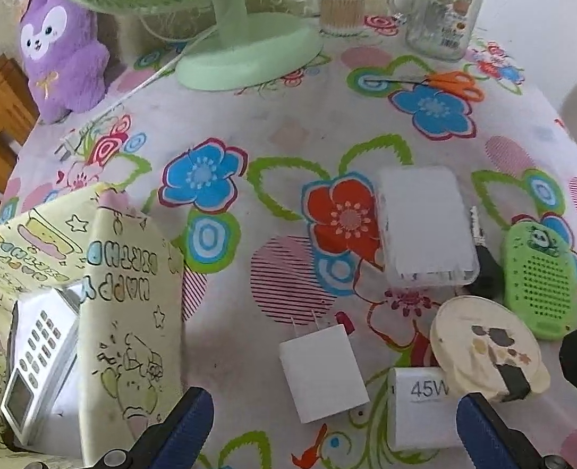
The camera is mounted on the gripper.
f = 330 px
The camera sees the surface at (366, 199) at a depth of 23.4 centimeters.
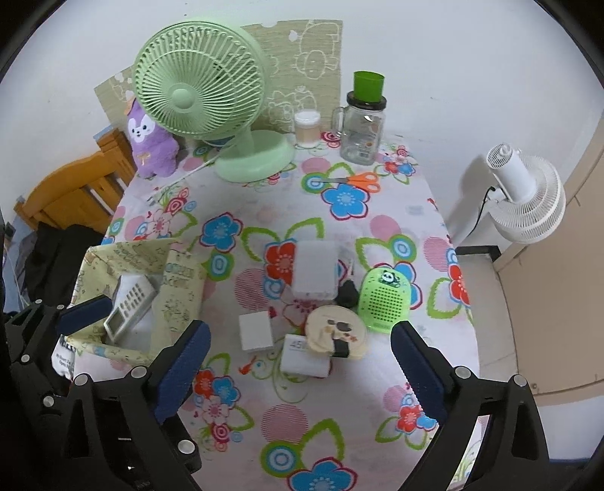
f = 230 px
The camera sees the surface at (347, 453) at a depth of 20.8 centimeters.
